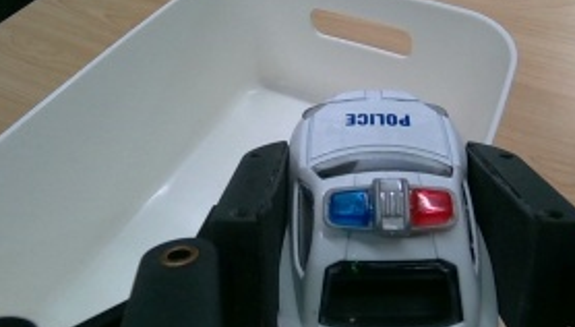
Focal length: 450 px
Find the depth of the spot at [27, 123].
Options: 23.3 centimeters | 232.4 centimeters | 50.2 centimeters | 108.0 centimeters

23.3 centimeters

Find the depth of the spot at [319, 172].
Options: 8.8 centimeters | 5.0 centimeters

8.8 centimeters

Find the depth of the spot at [21, 309].
Options: 13.1 centimeters | 50.2 centimeters | 98.4 centimeters | 25.6 centimeters

25.6 centimeters

Find the depth of the spot at [491, 234].
Options: 8.2 centimeters | 4.6 centimeters | 2.5 centimeters

8.2 centimeters

Find the depth of the spot at [203, 278].
Options: 3.0 centimeters | 6.4 centimeters | 13.7 centimeters

6.4 centimeters

